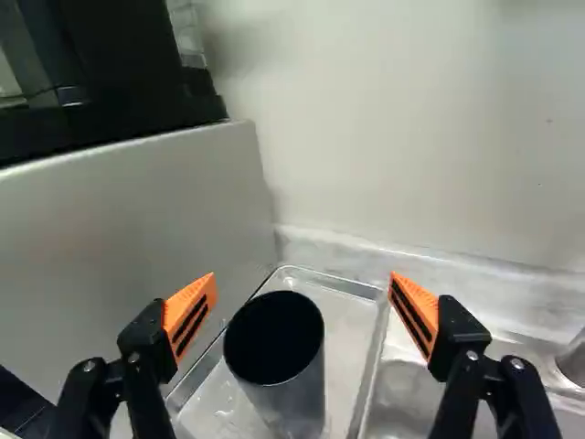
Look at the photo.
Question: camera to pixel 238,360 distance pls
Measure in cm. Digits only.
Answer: 19.3

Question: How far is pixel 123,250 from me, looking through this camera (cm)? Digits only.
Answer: 20.9

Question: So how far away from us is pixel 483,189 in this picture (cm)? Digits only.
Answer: 31.3

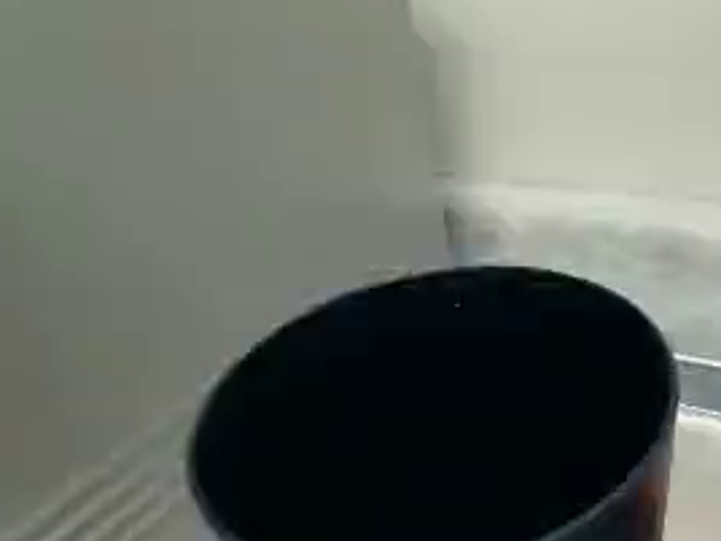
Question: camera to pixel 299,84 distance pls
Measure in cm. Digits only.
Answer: 29.2

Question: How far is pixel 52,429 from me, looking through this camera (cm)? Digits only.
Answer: 23.1

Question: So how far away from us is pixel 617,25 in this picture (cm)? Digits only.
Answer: 34.4

